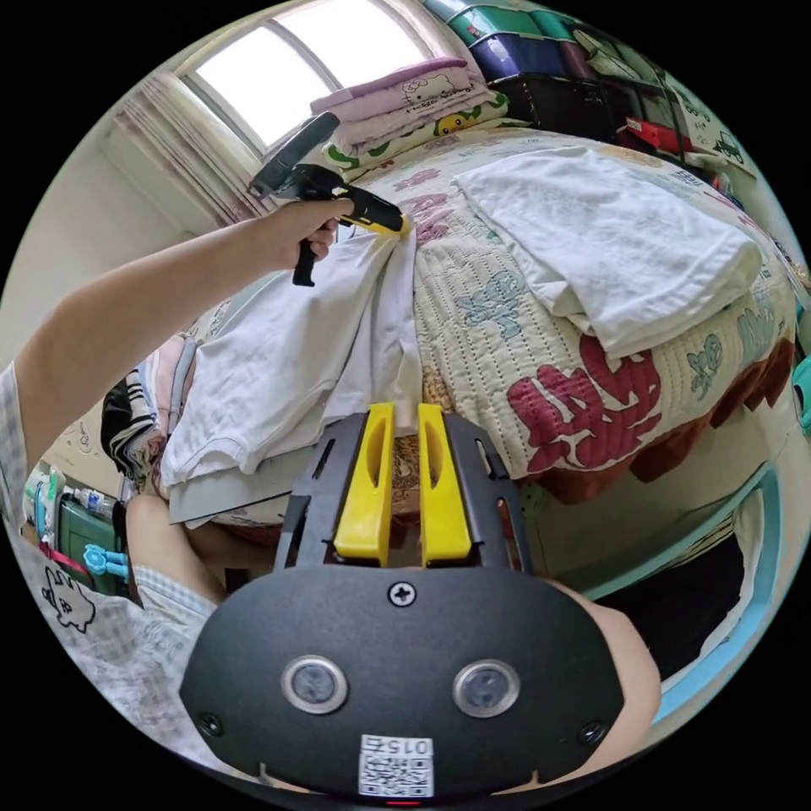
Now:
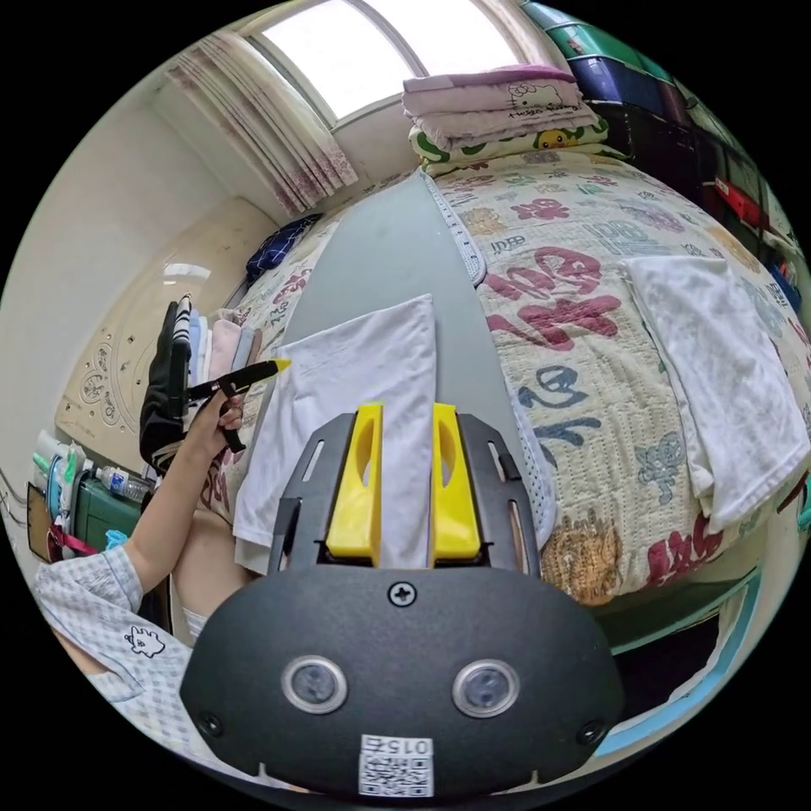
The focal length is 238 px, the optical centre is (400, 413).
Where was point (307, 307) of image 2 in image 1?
[232, 309]
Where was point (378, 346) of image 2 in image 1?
[261, 310]
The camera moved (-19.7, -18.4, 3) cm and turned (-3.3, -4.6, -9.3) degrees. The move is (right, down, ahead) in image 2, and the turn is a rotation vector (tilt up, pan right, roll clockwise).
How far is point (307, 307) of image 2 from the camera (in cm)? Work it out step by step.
Same point in image 1: (232, 309)
Lens distortion: too large to triangulate
Depth: about 71.7 cm
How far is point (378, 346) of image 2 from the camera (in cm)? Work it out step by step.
Same point in image 1: (261, 310)
Lens distortion: too large to triangulate
Depth: about 44.5 cm
